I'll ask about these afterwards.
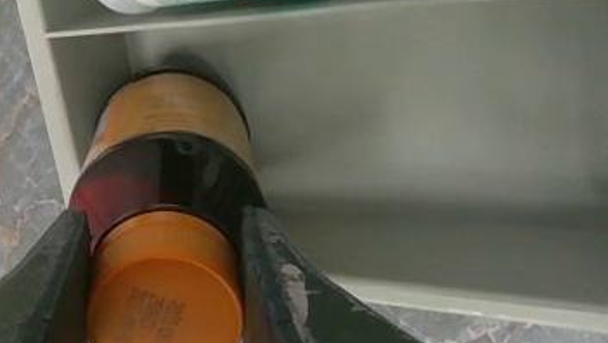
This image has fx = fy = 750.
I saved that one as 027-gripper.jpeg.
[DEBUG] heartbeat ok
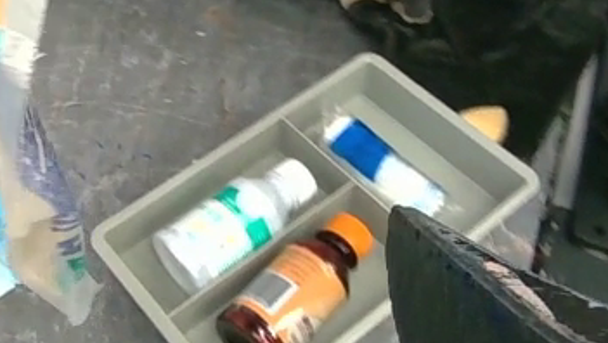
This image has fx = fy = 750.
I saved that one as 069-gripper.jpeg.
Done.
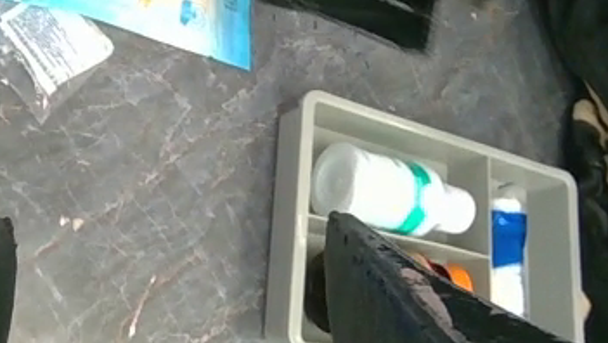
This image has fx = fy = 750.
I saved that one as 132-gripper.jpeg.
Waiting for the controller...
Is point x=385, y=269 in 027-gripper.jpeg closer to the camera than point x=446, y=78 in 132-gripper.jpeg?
Yes
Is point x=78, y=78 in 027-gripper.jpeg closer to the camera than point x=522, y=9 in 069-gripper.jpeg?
Yes
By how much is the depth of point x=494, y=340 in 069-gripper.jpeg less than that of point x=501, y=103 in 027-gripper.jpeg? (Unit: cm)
8.7cm
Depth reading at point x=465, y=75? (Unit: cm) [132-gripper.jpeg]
Roughly 56.0cm
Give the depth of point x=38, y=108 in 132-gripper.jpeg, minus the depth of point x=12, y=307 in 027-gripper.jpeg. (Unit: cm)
26.5cm
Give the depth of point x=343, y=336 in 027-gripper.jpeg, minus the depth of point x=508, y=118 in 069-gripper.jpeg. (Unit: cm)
-45.0cm
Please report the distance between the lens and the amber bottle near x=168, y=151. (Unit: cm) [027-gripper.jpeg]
Roughly 15.5cm
